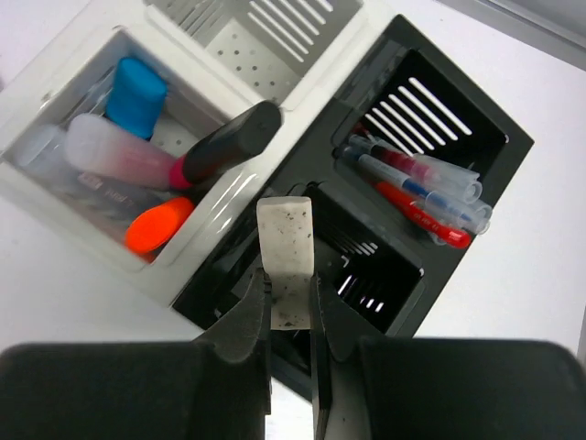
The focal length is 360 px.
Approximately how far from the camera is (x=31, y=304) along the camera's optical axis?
255mm

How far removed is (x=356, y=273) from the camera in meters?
0.260

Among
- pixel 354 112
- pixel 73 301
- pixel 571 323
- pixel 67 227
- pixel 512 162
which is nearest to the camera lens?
pixel 67 227

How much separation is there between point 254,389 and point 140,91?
158 millimetres

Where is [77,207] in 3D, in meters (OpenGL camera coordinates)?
(-0.097, 0.007, -0.157)

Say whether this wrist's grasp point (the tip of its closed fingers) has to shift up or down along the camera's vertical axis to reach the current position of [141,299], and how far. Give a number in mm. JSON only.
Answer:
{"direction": "down", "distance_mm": 35}

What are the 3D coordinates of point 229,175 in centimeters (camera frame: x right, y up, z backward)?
(-3.1, 2.1, -16.4)

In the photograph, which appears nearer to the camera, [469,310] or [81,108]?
[81,108]

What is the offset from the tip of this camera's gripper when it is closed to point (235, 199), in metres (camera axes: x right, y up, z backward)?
(-0.026, 0.034, -0.016)

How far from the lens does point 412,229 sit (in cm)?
18.4

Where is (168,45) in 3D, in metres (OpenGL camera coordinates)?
(-0.057, 0.078, -0.158)

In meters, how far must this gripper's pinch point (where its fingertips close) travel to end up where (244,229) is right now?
0.034

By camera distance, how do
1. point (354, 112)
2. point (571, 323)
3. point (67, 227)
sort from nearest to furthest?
1. point (67, 227)
2. point (354, 112)
3. point (571, 323)

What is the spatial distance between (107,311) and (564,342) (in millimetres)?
426

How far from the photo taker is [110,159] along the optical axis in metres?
0.155

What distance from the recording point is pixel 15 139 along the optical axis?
0.143 metres

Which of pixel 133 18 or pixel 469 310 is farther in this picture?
pixel 469 310

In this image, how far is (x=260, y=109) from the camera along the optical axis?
0.128 metres

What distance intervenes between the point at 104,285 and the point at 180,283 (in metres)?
0.143

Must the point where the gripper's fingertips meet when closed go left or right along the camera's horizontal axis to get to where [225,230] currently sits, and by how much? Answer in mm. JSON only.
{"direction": "left", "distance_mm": 31}

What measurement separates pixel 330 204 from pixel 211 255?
64mm

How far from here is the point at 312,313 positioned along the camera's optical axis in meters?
0.102

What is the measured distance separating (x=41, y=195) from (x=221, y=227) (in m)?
0.073

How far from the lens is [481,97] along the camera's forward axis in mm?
197

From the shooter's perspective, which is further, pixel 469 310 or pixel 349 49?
pixel 469 310

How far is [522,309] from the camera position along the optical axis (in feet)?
1.150

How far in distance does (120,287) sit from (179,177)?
12.8cm
